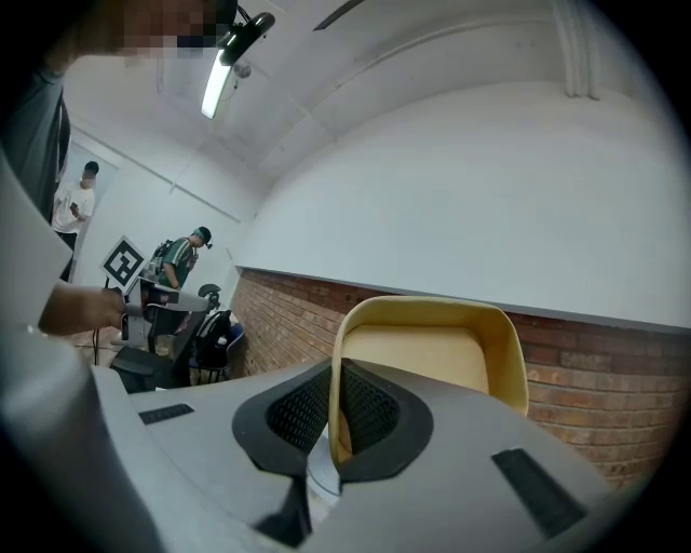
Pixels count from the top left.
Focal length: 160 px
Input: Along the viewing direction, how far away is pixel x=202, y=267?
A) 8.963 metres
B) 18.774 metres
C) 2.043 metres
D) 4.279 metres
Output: C
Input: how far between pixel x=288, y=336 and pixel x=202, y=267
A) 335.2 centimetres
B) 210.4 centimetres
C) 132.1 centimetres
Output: B
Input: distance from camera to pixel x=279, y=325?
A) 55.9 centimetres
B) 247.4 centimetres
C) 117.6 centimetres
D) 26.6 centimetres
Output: C
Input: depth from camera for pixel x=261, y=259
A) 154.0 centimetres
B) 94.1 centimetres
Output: A
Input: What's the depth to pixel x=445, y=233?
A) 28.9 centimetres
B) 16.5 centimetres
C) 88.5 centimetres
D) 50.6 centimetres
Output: D
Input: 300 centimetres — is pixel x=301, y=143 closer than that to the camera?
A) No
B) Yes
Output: B
